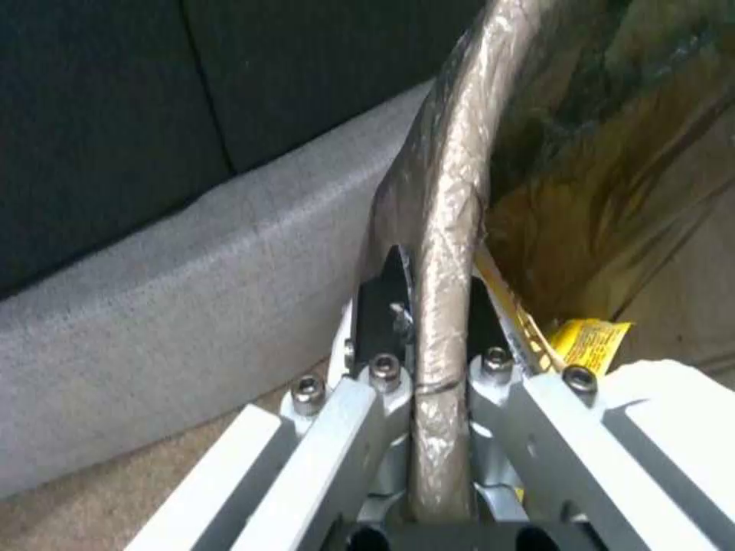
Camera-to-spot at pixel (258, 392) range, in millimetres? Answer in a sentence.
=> The spot at pixel (258, 392) sits about 406 mm away.
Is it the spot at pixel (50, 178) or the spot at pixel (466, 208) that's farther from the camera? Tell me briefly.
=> The spot at pixel (50, 178).
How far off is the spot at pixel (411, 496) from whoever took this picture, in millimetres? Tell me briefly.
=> Approximately 88 mm.
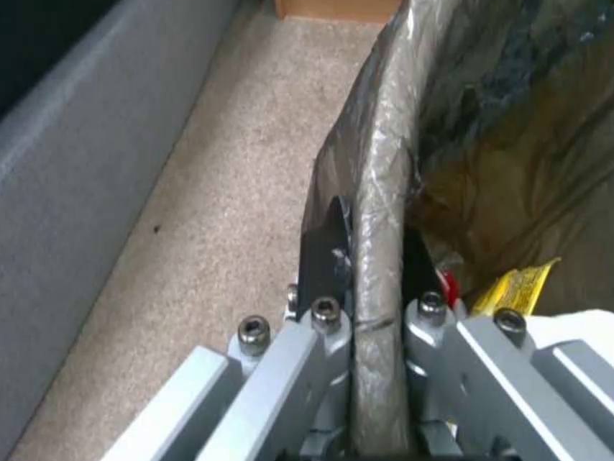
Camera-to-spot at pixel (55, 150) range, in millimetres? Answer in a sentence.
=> The spot at pixel (55, 150) sits about 339 mm away.
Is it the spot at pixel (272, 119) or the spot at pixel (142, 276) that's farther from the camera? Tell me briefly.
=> The spot at pixel (272, 119).
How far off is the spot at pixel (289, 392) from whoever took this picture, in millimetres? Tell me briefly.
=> Approximately 72 mm.
